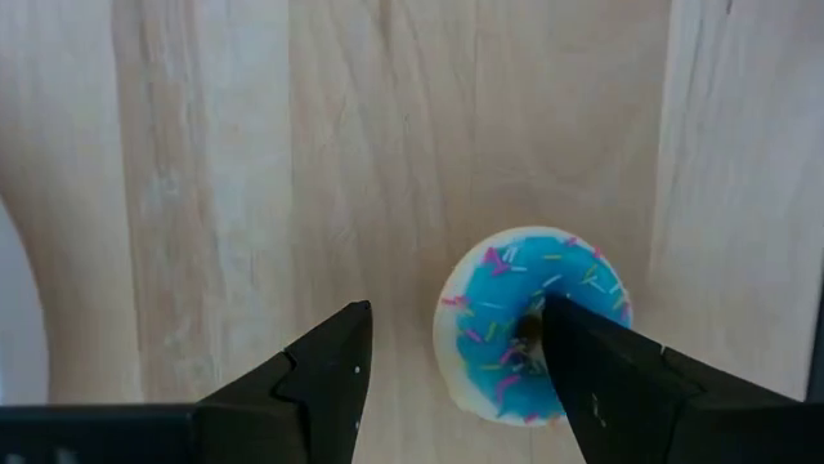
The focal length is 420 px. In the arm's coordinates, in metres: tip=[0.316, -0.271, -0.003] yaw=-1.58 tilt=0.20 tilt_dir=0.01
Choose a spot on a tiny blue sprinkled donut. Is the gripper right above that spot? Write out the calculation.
Tiny blue sprinkled donut: pixel (531, 326)
Going straight down, the gripper lands at: (453, 309)
Gap right in the image: about 0.020 m
Gap up in the image: about -0.004 m
Image right, in the arm's axes = (cos(yaw), sin(yaw)) = (cos(-1.58), sin(-1.58)) = (-0.009, -1.000)
Image up, in the arm's axes = (-sin(yaw), cos(yaw)) = (1.000, -0.009)
Move = gap right * image right + gap up * image up = 0.020 * (-0.009, -1.000) + (-0.004) * (1.000, -0.009) = (-0.004, -0.020) m
New position = tip + move = (0.316, -0.271) + (-0.004, -0.020) = (0.312, -0.291) m
Length of the move = sqrt((-0.004)^2 + (-0.020)^2) = 0.02040 m
Lined up (within 0.02 m)? 0.02040 >= 0.02, so no
